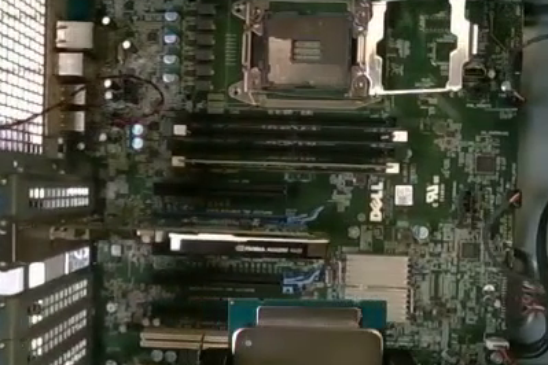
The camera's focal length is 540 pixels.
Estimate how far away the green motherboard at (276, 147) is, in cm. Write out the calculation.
True span: about 28.8 cm
Edge pixels: (92, 151), (515, 142)
Apparent span = sqrt((515 - 92)^2 + (151 - 142)^2) = 423 px
Distance from the camera = focal length * true span / apparent span = 540 * 28.8 / 423 = 36.8 cm
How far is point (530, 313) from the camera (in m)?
0.366
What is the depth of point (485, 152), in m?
0.365
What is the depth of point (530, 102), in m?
0.376
